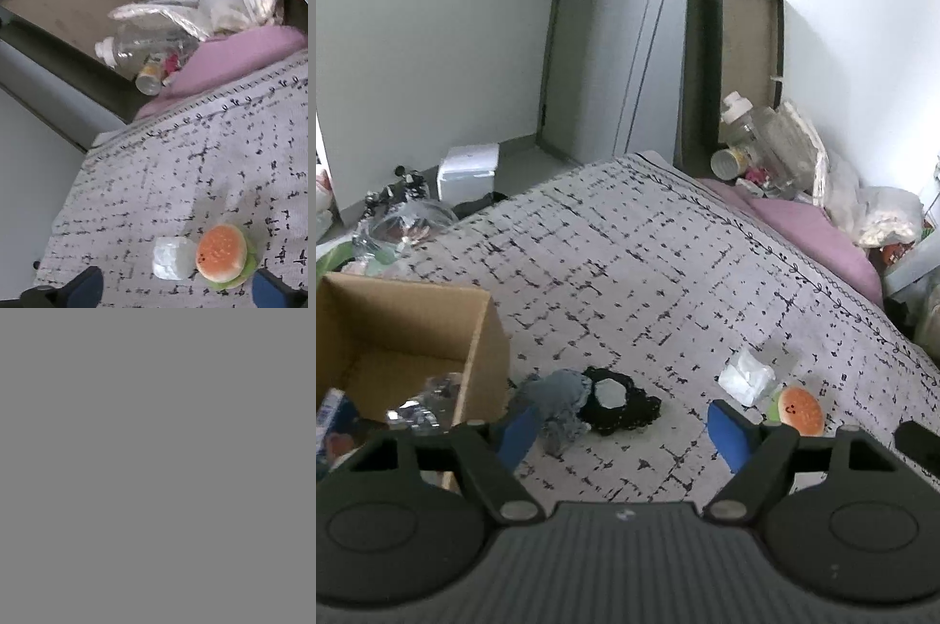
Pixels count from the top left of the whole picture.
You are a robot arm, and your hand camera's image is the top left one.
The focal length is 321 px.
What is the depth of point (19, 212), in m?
1.390
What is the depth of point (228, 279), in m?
0.251
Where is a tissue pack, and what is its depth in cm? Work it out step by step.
Position in the image: (173, 258)
Opposite edges: (172, 280), (175, 236)
Apparent span = sqrt((175 - 172)^2 + (280 - 236)^2) = 44 px
Physical span ≈ 4.2 cm
Depth = focal length * physical span / apparent span = 321 * 4.2 / 44 = 30.6 cm
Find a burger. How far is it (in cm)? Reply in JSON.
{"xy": [222, 254], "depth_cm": 26.2}
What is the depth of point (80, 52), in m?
0.643
